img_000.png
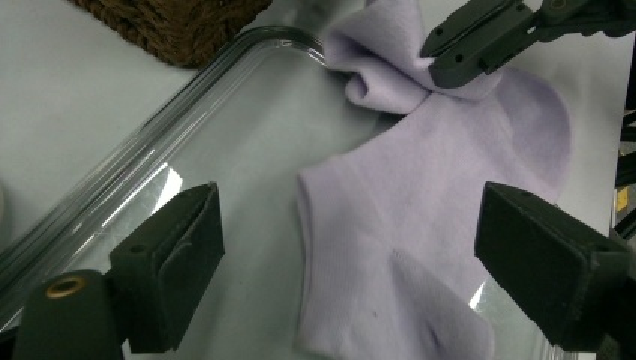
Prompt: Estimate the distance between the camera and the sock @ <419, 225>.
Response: ~14.4 cm

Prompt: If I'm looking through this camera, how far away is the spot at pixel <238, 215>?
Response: ~12.6 cm

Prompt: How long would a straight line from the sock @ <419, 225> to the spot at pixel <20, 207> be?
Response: ~14.8 cm

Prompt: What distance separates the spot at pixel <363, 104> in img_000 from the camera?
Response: ~15.2 cm

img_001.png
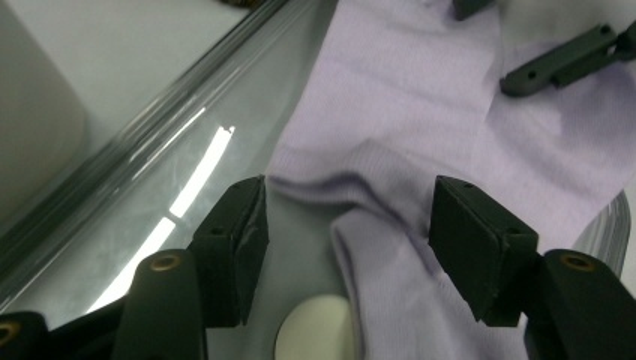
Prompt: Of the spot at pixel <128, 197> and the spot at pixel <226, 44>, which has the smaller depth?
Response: The spot at pixel <128, 197>

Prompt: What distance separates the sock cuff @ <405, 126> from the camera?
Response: ~12.9 cm

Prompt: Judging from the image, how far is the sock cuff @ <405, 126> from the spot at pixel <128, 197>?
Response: ~10.6 cm

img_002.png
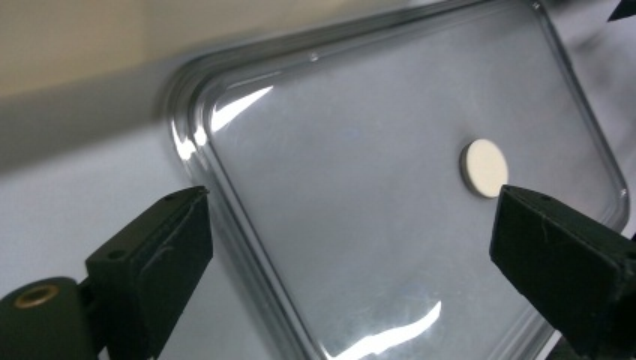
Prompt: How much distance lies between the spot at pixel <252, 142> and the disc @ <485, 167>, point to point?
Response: ~13.7 cm

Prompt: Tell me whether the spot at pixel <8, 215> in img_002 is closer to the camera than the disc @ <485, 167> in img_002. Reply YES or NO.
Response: YES

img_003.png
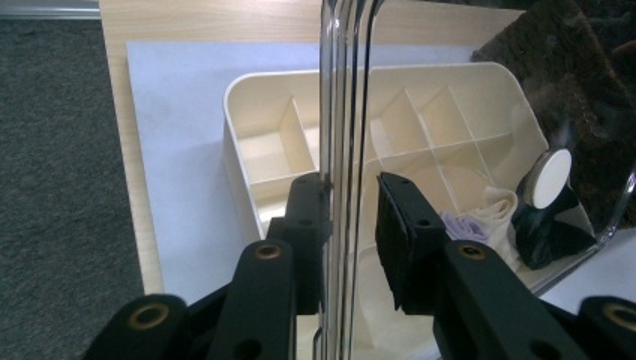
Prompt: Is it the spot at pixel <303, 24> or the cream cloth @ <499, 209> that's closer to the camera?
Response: The cream cloth @ <499, 209>

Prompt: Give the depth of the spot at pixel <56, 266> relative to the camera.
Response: ~74.4 cm

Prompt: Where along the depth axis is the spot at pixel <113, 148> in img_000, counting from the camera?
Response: ~12.1 cm

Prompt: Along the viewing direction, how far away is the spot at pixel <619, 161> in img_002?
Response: ~27.6 cm

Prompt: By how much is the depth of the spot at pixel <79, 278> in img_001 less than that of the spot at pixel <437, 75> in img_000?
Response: 3.8 cm

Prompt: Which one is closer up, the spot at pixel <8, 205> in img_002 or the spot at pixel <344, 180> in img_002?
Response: The spot at pixel <8, 205> in img_002

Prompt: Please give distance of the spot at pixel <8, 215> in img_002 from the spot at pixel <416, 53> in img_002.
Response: ~19.6 cm

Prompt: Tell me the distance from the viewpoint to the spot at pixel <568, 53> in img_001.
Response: ~14.9 cm

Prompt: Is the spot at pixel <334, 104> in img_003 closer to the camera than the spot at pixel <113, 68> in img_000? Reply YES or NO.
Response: YES

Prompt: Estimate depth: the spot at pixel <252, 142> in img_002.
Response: ~13.6 cm

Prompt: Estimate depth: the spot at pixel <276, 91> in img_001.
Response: ~13.8 cm

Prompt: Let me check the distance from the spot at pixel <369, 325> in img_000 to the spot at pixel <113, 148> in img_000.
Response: ~11.8 cm

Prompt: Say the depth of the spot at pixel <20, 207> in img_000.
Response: ~10.6 cm

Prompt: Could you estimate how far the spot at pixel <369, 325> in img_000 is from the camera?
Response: ~12.4 cm

